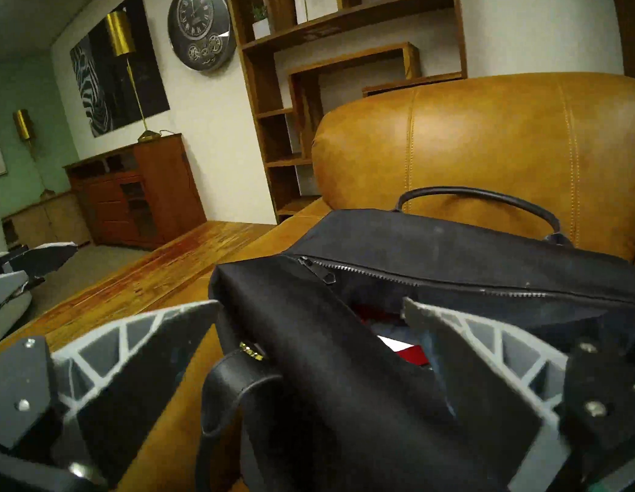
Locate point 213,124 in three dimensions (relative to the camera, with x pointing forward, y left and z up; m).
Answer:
(2.143, 0.798, 0.928)

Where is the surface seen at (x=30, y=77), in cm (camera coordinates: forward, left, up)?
(260.6, 343.3, 196.6)

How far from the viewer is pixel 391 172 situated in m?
0.593

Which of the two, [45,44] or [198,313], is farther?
[45,44]

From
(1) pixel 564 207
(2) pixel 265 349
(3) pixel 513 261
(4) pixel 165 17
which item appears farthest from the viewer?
(4) pixel 165 17

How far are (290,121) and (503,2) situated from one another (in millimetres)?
1329

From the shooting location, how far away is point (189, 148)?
93.66 inches

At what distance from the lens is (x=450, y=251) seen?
26.3 centimetres

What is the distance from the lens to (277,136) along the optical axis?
180.3 centimetres

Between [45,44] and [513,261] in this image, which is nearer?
[513,261]

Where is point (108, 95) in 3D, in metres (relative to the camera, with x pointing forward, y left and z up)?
(2.592, 2.132, 1.510)

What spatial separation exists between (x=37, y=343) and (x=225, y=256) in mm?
1084

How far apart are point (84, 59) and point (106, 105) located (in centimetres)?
60.7

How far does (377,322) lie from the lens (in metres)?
0.367

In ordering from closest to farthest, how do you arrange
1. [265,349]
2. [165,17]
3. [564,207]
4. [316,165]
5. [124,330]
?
[124,330] → [265,349] → [564,207] → [316,165] → [165,17]

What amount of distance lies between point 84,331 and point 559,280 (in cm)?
104.6

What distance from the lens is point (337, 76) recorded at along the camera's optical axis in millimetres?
1591

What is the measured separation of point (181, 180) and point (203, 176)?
18.2cm

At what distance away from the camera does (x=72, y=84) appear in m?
2.807

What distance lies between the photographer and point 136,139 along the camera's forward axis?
105.04 inches

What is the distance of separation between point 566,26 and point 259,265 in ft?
5.549

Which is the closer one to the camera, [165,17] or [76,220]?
[165,17]

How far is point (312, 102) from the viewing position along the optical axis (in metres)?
1.615
